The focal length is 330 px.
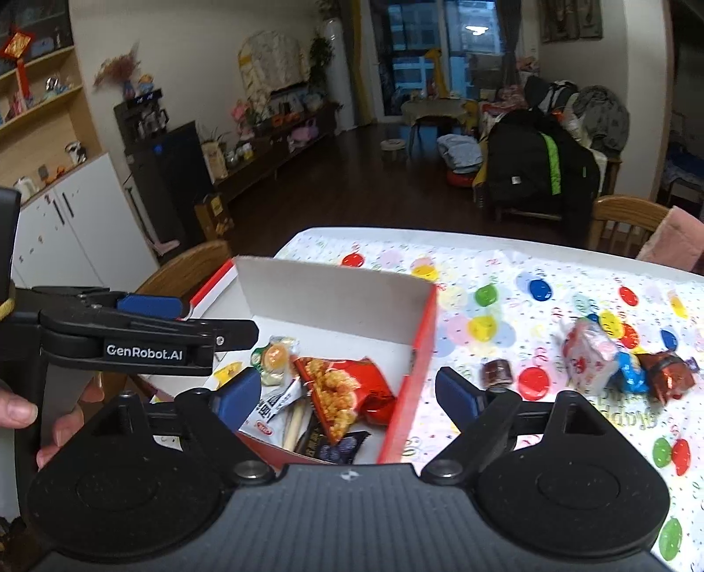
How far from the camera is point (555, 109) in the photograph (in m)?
1.904

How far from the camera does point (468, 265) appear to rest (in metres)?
0.512

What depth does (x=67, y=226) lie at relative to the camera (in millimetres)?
1233

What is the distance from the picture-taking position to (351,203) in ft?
7.792

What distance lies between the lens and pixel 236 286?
447 millimetres

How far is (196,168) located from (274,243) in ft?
2.629

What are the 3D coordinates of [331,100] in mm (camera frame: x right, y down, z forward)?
(-225, -2671, 3984)

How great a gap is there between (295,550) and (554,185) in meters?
1.976

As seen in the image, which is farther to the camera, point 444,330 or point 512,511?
point 444,330

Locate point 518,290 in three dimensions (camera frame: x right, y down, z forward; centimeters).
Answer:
(25.8, -0.6, 45.5)

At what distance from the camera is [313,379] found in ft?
1.063

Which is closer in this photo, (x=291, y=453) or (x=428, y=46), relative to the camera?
(x=291, y=453)

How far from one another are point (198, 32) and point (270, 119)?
1225 mm

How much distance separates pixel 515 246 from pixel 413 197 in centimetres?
190.1

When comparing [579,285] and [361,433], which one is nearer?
[361,433]

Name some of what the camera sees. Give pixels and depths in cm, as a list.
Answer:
- green jelly cup (273, 357): 38.4 cm
- small brown candy (496, 372): 33.2 cm
- red snack bag (347, 387): 29.7 cm
- white-red snack (587, 357): 28.9 cm

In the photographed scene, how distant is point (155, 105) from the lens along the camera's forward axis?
5.821 feet

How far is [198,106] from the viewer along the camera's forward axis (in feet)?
7.345
